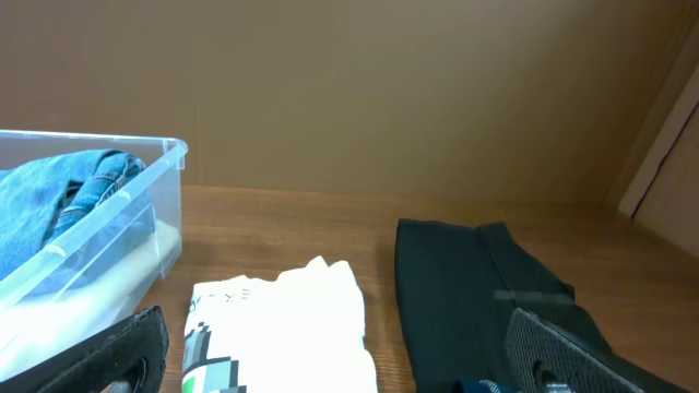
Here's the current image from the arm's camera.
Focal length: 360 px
Work out how far the gripper fingertips are from the container at (120, 249). Answer in a sentence.
The gap between the jaw tips and the container at (120, 249) is about 27.4 centimetres.
To get my fingers lined up with the black garment at (470, 277), which way and how far do I move sideways? Answer in a sentence.
The TCP must translate sideways to align with the black garment at (470, 277), by 12.5 centimetres right.
What's the remaining forward stroke to the black garment at (470, 277)? Answer in a sentence.
Projected onto the approach axis, the distance from the fingertips to the black garment at (470, 277) comes to 22.4 centimetres.
